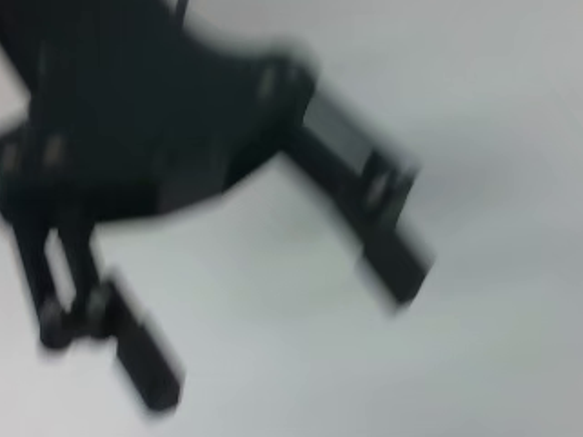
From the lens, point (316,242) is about 48.5 centimetres away.
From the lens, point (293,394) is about 43.7 centimetres away.
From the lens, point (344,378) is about 43.6 centimetres away.
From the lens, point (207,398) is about 44.6 centimetres away.
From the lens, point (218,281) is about 48.4 centimetres away.
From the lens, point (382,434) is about 41.5 centimetres away.
